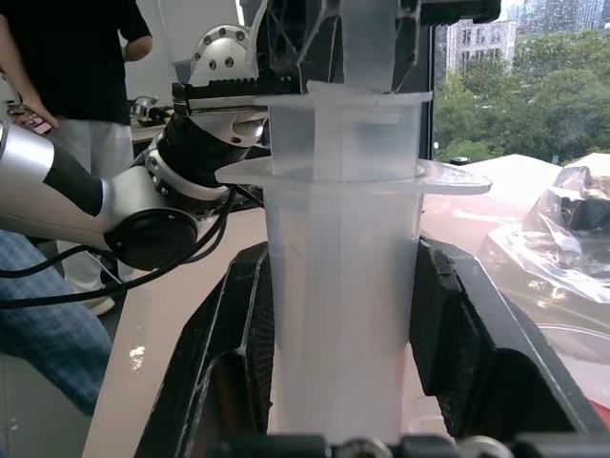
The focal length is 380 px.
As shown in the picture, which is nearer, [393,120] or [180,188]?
[393,120]

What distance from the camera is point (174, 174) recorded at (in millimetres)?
252

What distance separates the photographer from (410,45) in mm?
67

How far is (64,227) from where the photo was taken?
0.25 m

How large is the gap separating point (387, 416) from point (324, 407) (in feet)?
0.05

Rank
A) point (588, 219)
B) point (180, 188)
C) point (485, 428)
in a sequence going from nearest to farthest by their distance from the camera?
point (485, 428) < point (180, 188) < point (588, 219)

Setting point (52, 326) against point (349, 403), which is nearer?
point (349, 403)

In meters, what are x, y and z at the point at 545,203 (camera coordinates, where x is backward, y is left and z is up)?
(-0.379, -0.250, 0.025)

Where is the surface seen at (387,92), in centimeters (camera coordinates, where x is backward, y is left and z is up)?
(-6.8, -1.6, 2.5)

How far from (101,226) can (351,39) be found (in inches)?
9.73

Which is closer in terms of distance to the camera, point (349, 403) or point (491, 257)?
point (349, 403)

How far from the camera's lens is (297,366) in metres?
0.09

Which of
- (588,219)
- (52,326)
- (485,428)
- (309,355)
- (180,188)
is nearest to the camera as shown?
(485,428)

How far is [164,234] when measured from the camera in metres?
0.26

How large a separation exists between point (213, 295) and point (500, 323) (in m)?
0.05

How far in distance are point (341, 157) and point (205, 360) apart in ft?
0.14

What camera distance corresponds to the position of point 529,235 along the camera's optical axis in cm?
36.3

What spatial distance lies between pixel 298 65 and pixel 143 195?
0.724ft

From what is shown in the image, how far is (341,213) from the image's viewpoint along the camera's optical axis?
7.4 centimetres

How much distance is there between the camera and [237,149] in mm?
252

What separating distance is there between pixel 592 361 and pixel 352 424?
0.27 m

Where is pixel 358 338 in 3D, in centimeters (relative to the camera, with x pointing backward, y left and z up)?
(-8.4, -1.3, -2.4)

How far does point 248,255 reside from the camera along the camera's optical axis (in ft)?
0.27
